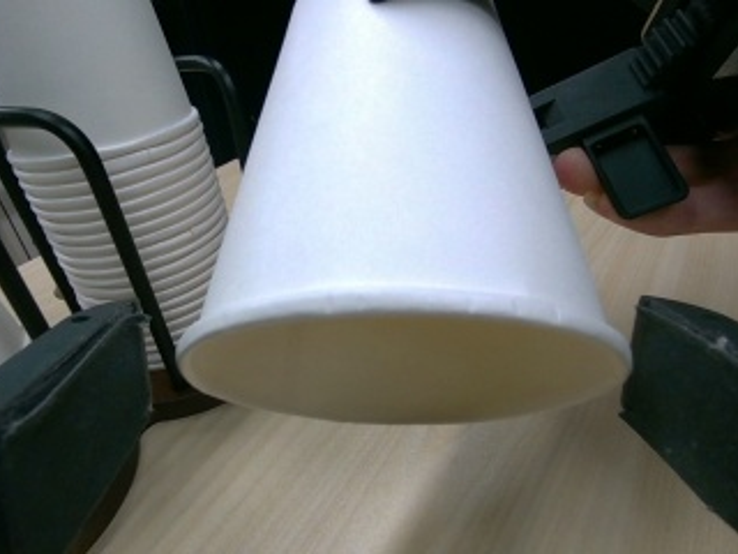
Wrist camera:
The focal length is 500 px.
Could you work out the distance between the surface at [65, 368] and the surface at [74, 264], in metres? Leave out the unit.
0.148
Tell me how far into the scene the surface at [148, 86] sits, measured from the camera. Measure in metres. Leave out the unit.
0.173
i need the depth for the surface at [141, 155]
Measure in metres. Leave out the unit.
0.174
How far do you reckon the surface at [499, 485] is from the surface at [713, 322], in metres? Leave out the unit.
0.111
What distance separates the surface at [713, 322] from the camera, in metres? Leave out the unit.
0.078
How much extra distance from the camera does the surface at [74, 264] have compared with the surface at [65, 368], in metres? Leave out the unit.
0.126
